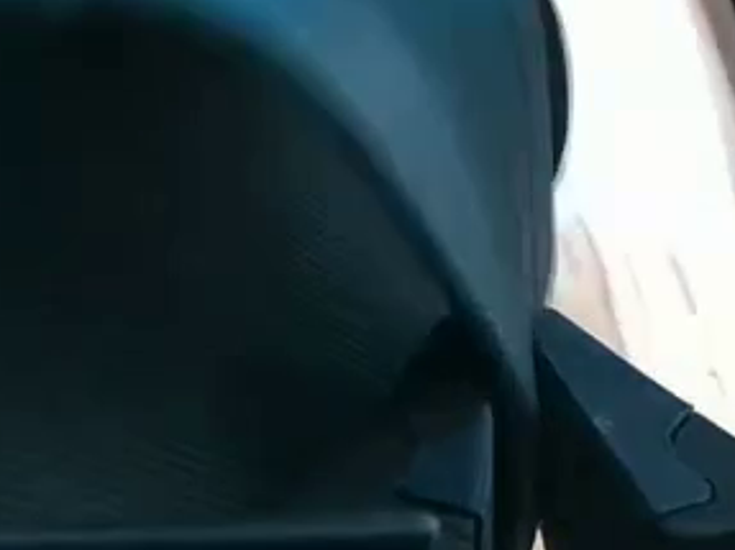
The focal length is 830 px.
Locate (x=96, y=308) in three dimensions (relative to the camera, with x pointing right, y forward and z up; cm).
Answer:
(-3.8, 12.4, -0.4)

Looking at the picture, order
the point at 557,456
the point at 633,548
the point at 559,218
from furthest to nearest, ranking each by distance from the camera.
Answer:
the point at 559,218, the point at 557,456, the point at 633,548

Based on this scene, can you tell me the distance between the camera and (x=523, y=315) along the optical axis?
9.8 cm

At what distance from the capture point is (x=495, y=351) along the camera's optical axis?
0.088 m

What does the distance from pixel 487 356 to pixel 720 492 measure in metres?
0.032

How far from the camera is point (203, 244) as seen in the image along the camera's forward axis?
120mm

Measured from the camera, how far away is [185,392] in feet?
0.405

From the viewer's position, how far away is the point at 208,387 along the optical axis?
123 millimetres

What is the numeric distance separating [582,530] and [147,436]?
7.0 centimetres

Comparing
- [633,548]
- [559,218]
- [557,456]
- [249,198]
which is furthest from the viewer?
[559,218]

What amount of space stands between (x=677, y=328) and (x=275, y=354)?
184 millimetres

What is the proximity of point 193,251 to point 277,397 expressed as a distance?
0.078 feet

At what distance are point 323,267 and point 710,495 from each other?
66 mm

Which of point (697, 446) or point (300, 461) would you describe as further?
point (300, 461)

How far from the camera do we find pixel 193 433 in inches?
4.87

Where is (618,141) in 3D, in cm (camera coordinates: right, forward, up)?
(8.1, 26.0, 4.3)

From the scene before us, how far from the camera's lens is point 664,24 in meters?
0.285

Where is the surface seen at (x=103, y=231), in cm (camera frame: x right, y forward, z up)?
(-3.7, 12.2, 0.6)

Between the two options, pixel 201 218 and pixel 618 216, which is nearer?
pixel 201 218

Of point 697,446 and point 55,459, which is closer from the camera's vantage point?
point 697,446

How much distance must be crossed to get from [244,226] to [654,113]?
0.199 meters

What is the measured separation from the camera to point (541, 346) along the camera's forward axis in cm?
9.1

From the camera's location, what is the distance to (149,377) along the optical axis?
0.124 meters
